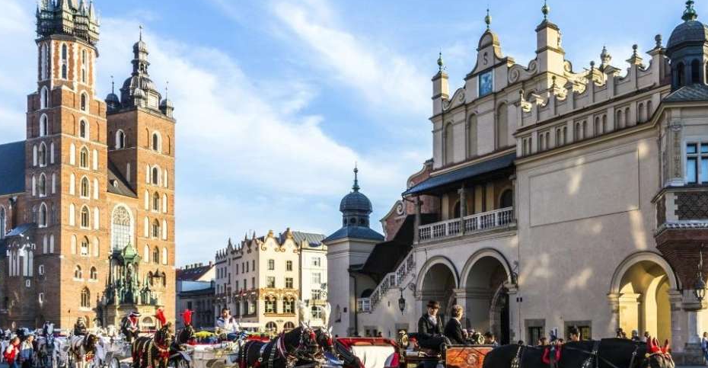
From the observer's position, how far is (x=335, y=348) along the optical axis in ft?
50.7

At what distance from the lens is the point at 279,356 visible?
1774 cm

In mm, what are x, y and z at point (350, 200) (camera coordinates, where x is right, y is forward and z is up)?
(-205, 54995, -993)

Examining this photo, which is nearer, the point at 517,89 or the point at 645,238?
the point at 645,238

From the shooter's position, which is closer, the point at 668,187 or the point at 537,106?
the point at 668,187

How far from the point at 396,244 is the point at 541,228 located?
46.9ft

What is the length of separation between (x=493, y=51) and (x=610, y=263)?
531 inches

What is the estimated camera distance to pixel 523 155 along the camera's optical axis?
37382mm

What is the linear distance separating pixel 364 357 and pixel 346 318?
34.9 meters

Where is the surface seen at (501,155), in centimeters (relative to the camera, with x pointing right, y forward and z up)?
(676, 4053, 133)

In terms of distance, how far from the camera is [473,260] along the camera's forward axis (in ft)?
129

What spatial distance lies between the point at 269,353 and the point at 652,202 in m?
17.8

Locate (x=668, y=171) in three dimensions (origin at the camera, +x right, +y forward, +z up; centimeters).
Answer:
(1048, 2932, 41)

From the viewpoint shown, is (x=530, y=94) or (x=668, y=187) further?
(x=530, y=94)

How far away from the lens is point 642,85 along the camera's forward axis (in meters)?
32.2

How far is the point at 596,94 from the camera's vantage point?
34104 mm

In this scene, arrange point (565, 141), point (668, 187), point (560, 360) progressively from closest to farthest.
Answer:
1. point (560, 360)
2. point (668, 187)
3. point (565, 141)

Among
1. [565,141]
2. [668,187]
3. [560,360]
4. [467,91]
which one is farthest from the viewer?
[467,91]

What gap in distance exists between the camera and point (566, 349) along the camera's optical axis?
37.9 ft

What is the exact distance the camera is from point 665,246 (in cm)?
2922

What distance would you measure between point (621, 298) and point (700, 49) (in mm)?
9237

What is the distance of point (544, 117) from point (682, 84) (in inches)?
272

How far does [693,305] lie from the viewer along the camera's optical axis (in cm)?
2917
